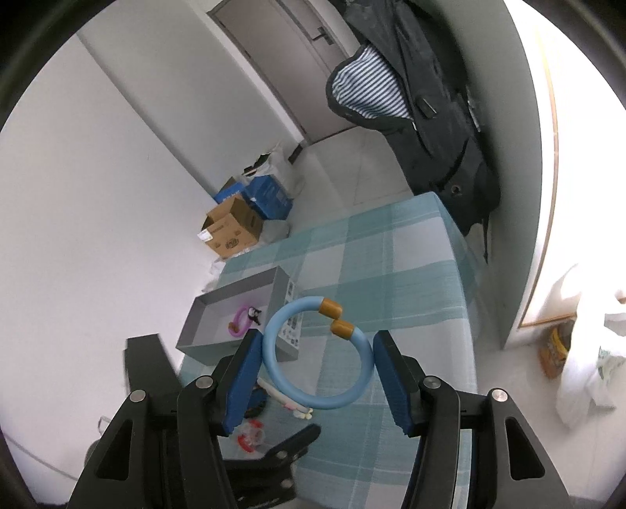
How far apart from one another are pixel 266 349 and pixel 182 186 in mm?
1337

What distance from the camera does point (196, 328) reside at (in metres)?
0.338

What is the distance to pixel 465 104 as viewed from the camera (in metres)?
0.235

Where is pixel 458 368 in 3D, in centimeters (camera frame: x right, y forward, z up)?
(11.4, 16.3, -8.0)

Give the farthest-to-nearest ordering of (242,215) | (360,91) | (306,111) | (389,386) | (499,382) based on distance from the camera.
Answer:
1. (306,111)
2. (242,215)
3. (499,382)
4. (360,91)
5. (389,386)

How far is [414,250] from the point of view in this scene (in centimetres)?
26.9

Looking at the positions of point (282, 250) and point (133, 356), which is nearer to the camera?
point (133, 356)

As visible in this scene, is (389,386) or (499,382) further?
(499,382)

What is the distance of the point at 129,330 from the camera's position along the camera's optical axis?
792 millimetres

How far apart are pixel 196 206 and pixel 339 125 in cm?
168.0

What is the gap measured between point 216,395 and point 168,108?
169.3cm

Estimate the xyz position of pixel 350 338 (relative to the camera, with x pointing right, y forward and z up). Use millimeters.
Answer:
(16, 120, -34)

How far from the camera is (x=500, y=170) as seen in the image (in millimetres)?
274

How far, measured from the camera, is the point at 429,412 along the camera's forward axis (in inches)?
2.42

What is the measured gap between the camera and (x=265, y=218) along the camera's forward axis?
1324mm

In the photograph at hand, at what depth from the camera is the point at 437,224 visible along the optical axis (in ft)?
0.892

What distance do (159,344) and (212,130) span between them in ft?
5.597

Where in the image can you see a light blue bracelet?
(282, 382)
